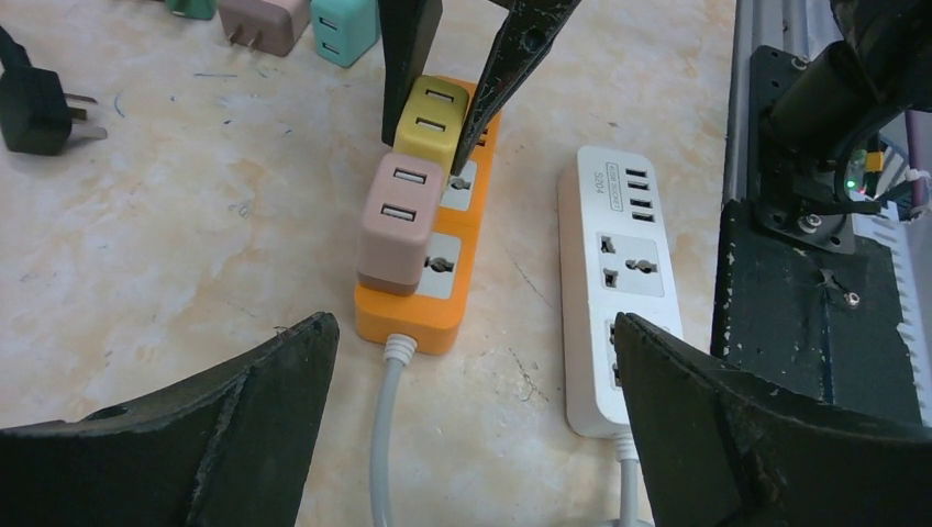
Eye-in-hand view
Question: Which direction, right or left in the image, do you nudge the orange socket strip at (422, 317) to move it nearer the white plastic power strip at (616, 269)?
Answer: Right.

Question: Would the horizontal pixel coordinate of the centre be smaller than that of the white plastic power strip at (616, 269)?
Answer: Yes.

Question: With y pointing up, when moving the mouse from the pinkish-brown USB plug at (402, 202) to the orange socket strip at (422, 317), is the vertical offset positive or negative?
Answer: Negative.

